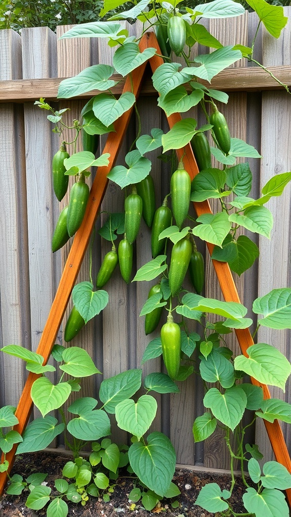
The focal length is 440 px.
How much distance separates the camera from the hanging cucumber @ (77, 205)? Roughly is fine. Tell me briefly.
Looks like 137 cm.
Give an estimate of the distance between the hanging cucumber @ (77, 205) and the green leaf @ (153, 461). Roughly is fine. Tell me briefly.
About 81 cm.
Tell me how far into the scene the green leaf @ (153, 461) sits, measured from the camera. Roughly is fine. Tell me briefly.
Approximately 128 cm.
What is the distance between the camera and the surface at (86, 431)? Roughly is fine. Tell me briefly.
Looks like 131 cm.
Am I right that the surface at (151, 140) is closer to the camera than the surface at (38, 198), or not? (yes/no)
yes
